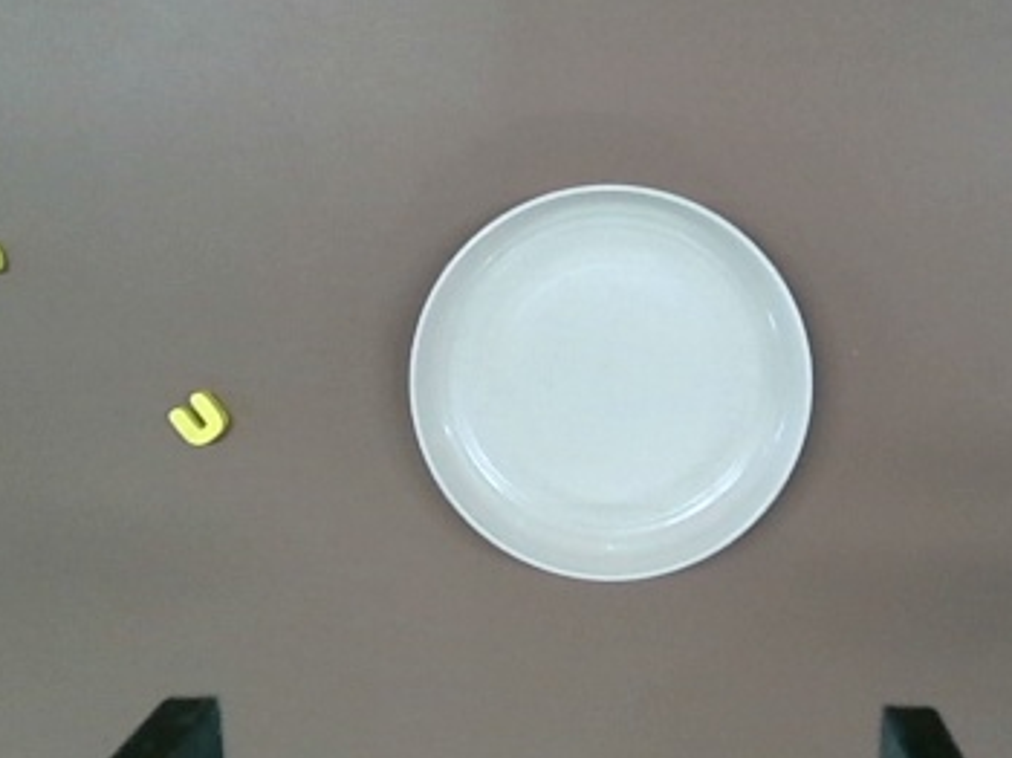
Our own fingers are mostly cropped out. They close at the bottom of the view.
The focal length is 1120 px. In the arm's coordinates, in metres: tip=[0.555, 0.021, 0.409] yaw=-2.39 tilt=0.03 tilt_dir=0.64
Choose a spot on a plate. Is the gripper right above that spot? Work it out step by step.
Plate: pixel (611, 368)
Spot straight below the gripper: (629, 349)
Offset right in the picture ≈ -0.010 m
Offset up in the picture ≈ -0.010 m
Picture right, in the arm's axes = (cos(yaw), sin(yaw)) = (cos(-2.39), sin(-2.39)) = (-0.731, -0.683)
Picture up, in the arm's axes = (-sin(yaw), cos(yaw)) = (0.683, -0.731)
Move = offset right * picture right + offset up * picture up = -0.010 * (-0.731, -0.683) + (-0.010) * (0.683, -0.731) = (0.000, 0.014) m
Goal = tip + move = (0.555, 0.021) + (0.000, 0.014) = (0.555, 0.035) m
Length of the move = sqrt(0.000^2 + 0.014^2) = 0.014 m
Lined up (within 0.02 m)? 0.014 < 0.02, so yes
